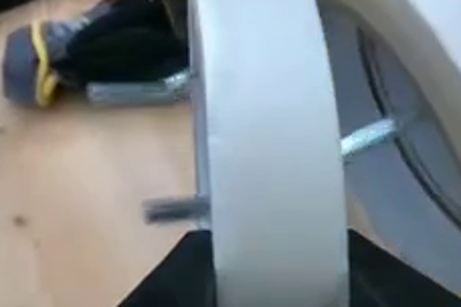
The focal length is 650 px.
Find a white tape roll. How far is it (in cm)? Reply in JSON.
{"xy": [271, 178], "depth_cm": 8.8}
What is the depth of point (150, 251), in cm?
34.4
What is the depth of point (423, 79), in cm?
11.0
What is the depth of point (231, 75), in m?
0.093
